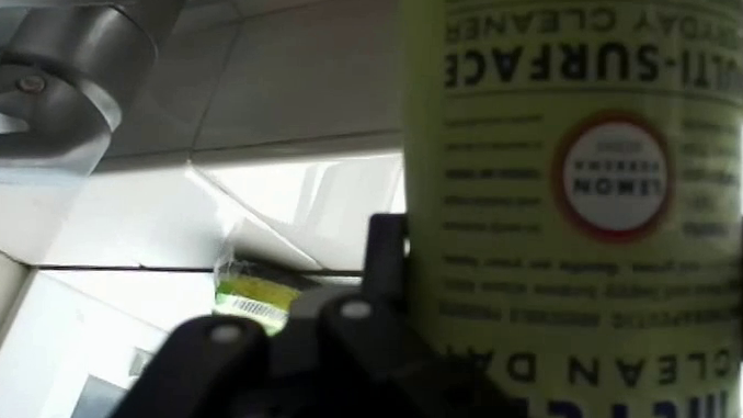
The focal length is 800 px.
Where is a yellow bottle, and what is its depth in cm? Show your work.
Pixel: (580, 81)
Edges: (403, 138), (742, 138)
Size in pixels = 742 − 403 = 339 px
Actual size ≈ 5.9 cm
Depth = focal length × actual size ÷ size in pixels = 800 × 5.9 ÷ 339 = 13.9 cm
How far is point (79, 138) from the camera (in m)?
0.290
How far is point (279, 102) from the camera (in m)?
0.352
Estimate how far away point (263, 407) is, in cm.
11.3
